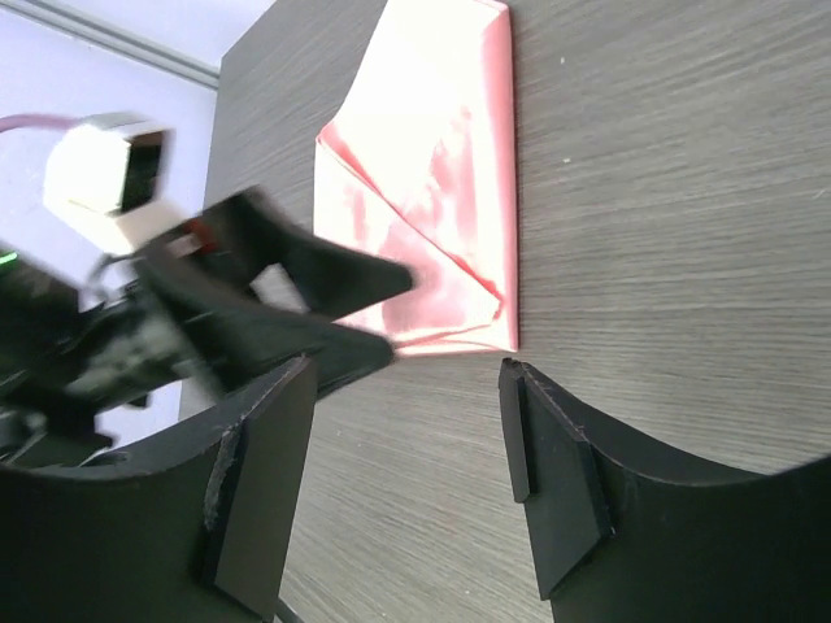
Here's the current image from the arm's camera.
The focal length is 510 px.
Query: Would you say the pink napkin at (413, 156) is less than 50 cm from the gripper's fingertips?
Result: Yes.
